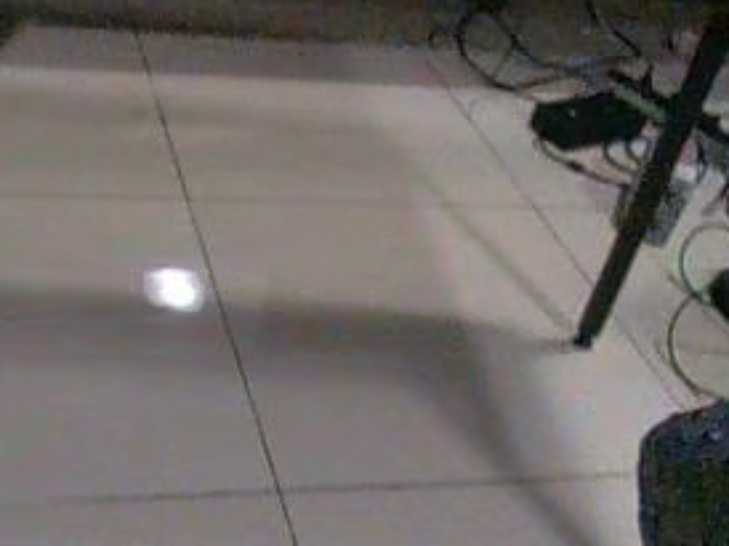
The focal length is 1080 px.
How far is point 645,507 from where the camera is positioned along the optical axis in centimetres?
10.4

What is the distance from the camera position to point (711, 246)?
1627mm

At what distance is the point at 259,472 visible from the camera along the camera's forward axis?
3.578 ft

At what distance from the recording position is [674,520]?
0.098m

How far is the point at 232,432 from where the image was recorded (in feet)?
3.693

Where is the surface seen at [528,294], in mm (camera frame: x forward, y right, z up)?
(1438, 208, -30)

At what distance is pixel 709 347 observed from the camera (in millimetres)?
1435

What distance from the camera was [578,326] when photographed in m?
1.408

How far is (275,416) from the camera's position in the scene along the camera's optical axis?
45.70 inches

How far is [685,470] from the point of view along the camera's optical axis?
0.097 meters
